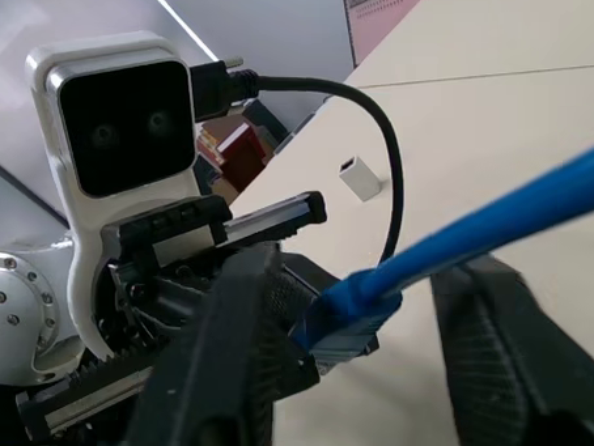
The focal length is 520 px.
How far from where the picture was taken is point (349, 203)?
1.524 ft

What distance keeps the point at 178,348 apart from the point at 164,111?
0.113 m

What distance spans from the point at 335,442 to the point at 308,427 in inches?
1.07

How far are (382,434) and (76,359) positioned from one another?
0.517ft

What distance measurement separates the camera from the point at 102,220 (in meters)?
0.169

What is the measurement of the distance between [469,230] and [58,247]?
8.61 inches

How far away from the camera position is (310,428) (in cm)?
29.5

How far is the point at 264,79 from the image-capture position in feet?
0.650

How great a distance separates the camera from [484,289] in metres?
0.074

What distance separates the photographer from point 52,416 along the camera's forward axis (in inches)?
6.45

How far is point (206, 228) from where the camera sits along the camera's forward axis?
17.1 centimetres

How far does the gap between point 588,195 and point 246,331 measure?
1.71 inches

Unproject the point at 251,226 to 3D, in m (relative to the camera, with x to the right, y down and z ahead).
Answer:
(-0.016, 0.001, 0.180)

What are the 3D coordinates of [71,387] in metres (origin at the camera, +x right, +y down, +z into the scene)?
(-0.072, 0.053, 0.166)

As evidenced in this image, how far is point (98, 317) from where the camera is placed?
0.174 metres

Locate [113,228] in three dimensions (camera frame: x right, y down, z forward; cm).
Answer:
(-5.8, 0.2, 16.3)

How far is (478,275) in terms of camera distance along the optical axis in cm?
7.7
